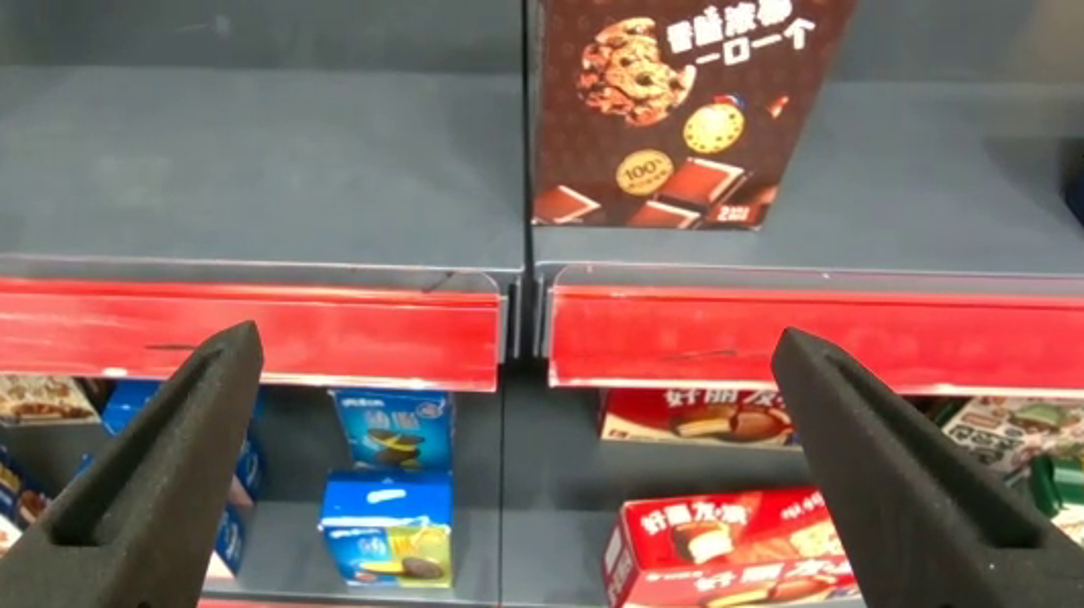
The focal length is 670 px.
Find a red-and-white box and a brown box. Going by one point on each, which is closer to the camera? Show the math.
Red-and-white box: pixel (707, 551), depth ~ 51.9 cm
Brown box: pixel (678, 78), depth ~ 21.6 cm
Compare the depths: 21.6 < 51.9
Answer: brown box
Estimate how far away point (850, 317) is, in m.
0.254
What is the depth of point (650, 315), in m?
0.257
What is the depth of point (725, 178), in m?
0.248
